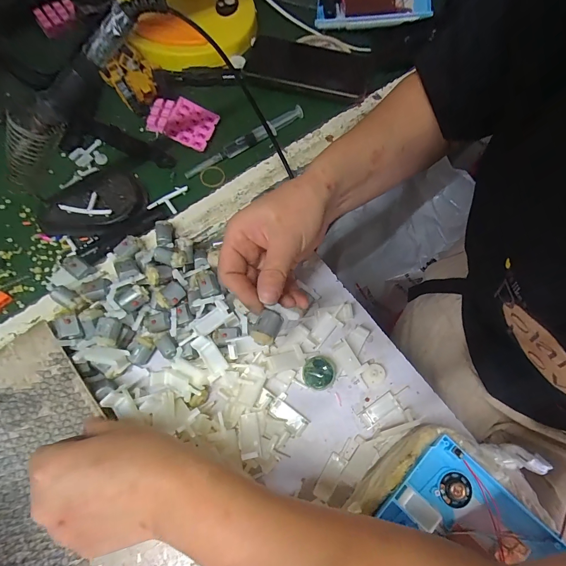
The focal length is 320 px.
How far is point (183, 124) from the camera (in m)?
0.396
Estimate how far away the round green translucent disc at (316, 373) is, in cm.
33.2
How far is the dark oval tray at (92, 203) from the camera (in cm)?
36.6
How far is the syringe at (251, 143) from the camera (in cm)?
40.4
